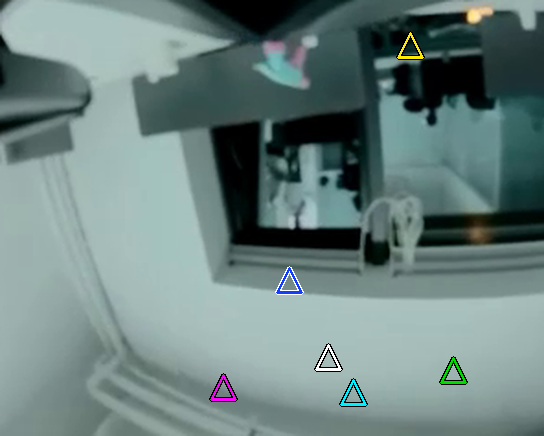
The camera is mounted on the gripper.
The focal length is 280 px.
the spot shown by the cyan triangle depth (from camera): 5 ft
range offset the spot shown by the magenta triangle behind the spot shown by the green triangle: 2 ft
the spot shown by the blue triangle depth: 4 ft
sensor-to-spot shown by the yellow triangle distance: 4 ft
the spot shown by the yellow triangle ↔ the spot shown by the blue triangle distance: 5 ft
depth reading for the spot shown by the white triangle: 4 ft
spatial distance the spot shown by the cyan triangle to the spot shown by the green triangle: 2 ft
